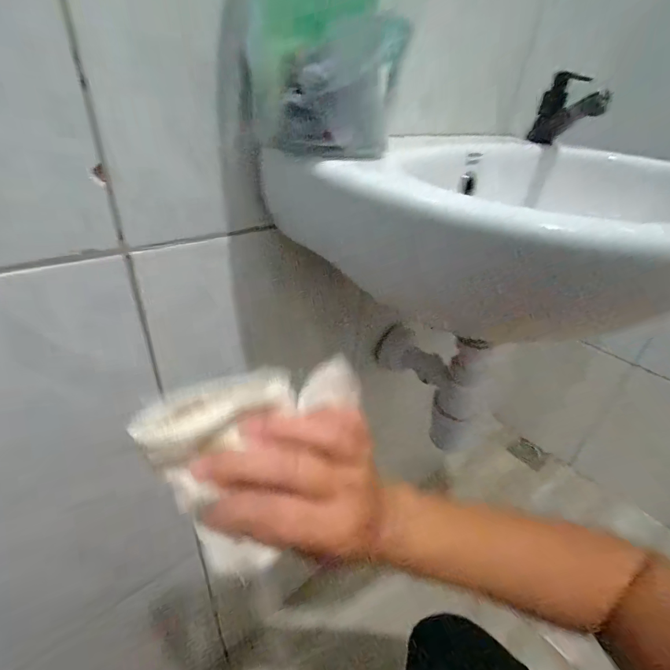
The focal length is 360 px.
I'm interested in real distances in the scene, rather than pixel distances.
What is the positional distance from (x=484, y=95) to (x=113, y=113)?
0.511 meters

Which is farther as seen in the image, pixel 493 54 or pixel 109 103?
pixel 493 54

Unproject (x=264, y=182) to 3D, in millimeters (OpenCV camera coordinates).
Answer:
(-55, -119, 285)

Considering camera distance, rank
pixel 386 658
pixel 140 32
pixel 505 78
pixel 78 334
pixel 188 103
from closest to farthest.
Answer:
pixel 140 32 → pixel 188 103 → pixel 78 334 → pixel 505 78 → pixel 386 658

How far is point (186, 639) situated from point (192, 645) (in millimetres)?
16

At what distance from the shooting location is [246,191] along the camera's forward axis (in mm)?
284

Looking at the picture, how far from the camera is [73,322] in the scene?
25.8 cm

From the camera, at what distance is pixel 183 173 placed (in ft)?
0.835

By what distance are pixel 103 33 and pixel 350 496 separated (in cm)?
28.1

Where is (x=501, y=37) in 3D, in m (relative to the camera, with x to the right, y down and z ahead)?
(0.219, -0.390, 0.478)

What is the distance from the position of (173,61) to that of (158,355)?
20.6 centimetres

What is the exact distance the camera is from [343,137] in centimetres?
22.3

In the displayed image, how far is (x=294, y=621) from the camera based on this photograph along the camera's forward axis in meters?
0.696

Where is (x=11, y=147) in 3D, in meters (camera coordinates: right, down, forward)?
(-0.402, -0.233, 0.453)

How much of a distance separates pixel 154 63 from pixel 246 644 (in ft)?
2.793

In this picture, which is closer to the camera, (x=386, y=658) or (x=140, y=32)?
(x=140, y=32)

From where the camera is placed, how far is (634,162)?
351mm

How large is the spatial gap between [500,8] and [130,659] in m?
1.088

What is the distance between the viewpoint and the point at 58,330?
10.01 inches

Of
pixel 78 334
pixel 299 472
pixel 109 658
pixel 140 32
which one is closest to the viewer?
pixel 299 472

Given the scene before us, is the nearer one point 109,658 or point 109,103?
point 109,103

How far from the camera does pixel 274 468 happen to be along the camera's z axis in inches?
6.69

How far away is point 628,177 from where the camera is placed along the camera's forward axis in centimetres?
36.3
